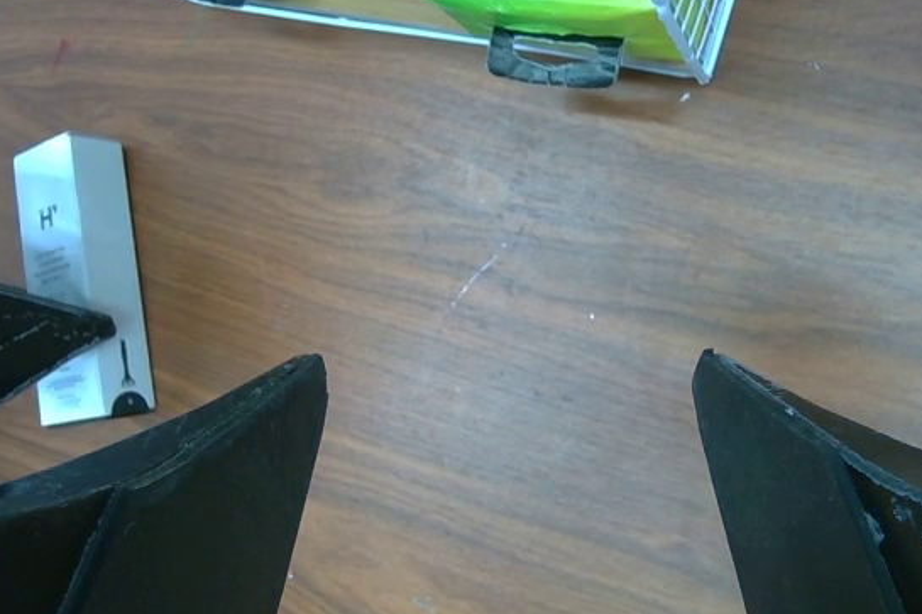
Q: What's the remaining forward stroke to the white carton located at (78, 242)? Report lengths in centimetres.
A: 17.8 centimetres.
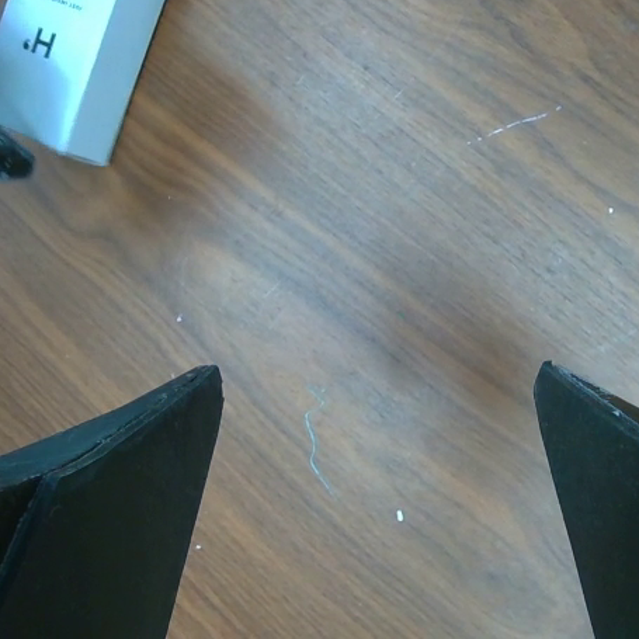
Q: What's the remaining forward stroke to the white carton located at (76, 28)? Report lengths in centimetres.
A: 18.4 centimetres.
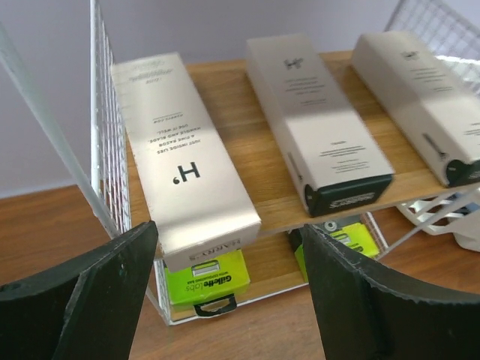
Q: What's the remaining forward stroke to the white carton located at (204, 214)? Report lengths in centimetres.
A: 1.4 centimetres.
